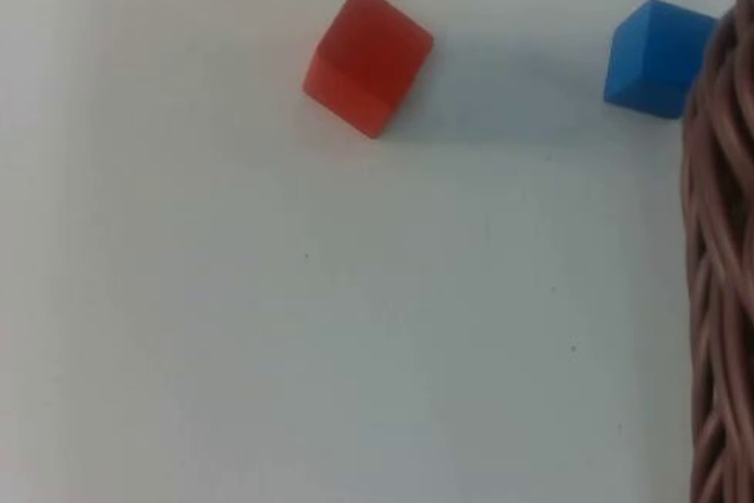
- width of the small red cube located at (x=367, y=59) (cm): 3.0
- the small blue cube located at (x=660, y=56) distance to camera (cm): 32.7
